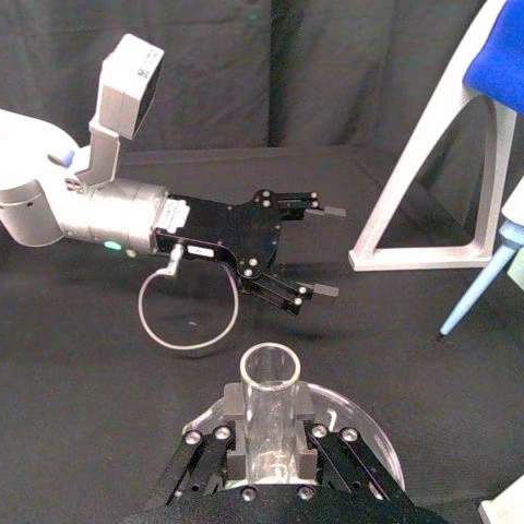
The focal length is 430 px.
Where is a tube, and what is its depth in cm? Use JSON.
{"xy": [270, 366], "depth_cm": 14.5}
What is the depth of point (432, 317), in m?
0.43
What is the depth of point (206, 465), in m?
0.12
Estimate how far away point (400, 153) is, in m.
0.76
